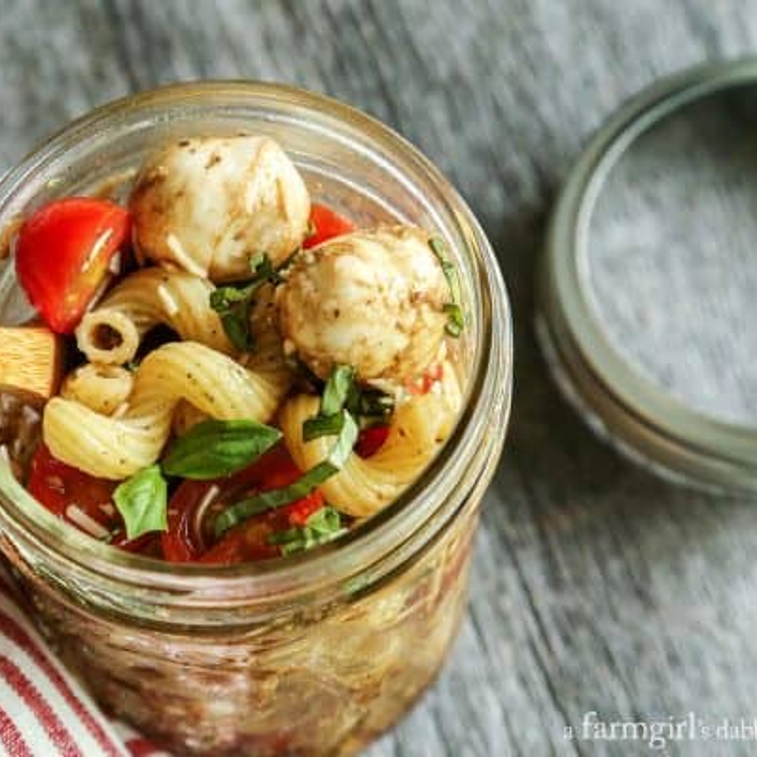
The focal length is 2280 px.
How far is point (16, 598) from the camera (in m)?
0.372
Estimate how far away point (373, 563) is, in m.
0.322
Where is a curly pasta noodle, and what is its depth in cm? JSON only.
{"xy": [165, 396], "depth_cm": 33.2}
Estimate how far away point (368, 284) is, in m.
0.319
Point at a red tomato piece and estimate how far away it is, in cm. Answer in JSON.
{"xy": [67, 256], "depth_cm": 34.2}
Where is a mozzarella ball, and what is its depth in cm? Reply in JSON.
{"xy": [218, 205], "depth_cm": 33.4}
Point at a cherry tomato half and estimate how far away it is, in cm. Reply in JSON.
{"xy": [243, 534], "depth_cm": 32.7}
